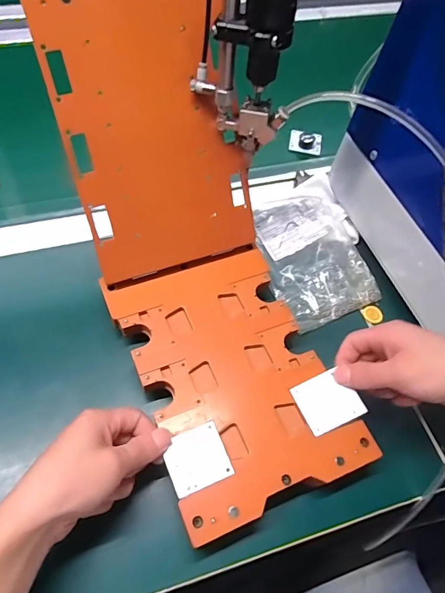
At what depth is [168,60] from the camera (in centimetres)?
33.3

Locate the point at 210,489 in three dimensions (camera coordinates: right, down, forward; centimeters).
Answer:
(-0.9, 14.7, 30.1)

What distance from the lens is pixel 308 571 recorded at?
520mm

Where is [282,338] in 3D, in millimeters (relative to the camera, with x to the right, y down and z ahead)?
(55, 39, 375)

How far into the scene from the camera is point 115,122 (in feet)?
1.096

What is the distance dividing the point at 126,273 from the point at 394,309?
282mm

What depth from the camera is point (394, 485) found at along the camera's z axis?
0.362 meters

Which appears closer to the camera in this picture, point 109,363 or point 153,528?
point 153,528

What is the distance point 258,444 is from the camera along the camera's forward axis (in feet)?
1.066

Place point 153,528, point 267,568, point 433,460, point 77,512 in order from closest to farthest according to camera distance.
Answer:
point 77,512 → point 153,528 → point 433,460 → point 267,568

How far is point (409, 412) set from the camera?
0.389 m

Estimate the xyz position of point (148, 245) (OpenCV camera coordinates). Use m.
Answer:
(-0.070, -0.048, 0.377)

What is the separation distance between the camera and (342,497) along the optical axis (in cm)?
34.6

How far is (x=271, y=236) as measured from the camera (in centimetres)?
46.9

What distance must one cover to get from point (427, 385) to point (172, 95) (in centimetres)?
30.8

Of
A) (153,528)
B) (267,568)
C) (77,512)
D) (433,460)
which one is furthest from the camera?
(267,568)

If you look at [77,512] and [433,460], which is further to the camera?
[433,460]

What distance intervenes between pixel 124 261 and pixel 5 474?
204mm

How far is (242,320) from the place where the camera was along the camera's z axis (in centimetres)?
38.2

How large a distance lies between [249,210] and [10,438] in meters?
0.300

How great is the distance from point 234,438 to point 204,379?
5.5 cm

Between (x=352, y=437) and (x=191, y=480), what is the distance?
0.138 m

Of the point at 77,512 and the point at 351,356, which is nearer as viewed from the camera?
the point at 77,512
